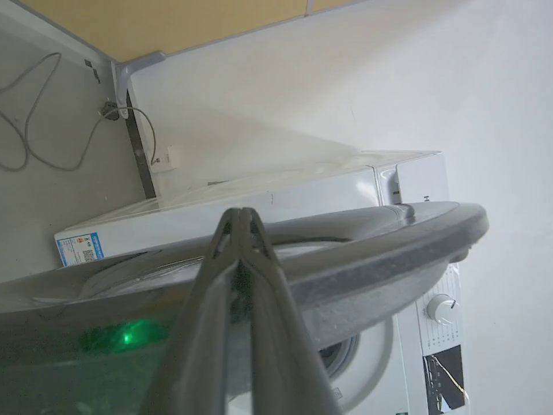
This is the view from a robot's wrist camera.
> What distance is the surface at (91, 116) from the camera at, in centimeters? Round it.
That's 80cm.
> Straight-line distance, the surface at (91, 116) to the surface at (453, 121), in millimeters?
Estimated: 1187mm.
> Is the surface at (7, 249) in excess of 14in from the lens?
Yes
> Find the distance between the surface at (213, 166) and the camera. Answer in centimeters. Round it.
109cm from the camera.
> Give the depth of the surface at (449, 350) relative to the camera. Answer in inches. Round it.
23in from the camera.
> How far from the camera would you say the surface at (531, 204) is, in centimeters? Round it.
107cm.
